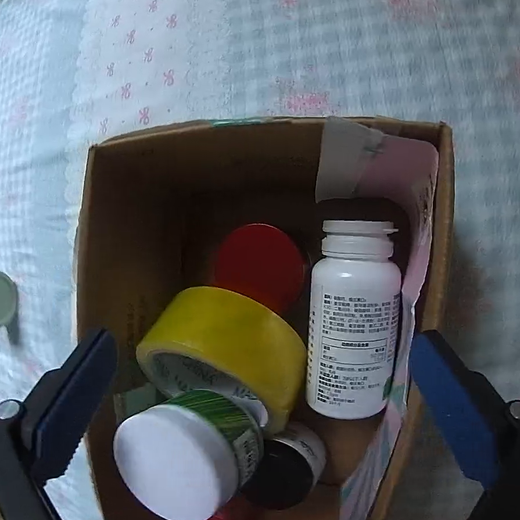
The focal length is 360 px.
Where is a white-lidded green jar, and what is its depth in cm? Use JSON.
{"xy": [178, 459], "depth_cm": 15.0}
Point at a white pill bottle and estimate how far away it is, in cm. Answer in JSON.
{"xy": [352, 325], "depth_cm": 16.4}
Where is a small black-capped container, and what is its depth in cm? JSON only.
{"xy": [283, 463], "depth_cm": 18.2}
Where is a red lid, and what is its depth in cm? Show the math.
Pixel: (260, 266)
Opposite edges: (219, 245), (304, 282)
Apparent span = sqrt((304 - 219)^2 + (282 - 245)^2) = 93 px
Physical span ≈ 5.1 cm
Depth = focal length * physical span / apparent span = 360 * 5.1 / 93 = 19.7 cm
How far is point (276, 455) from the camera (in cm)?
18.4
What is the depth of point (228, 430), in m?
0.164
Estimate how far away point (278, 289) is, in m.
0.185
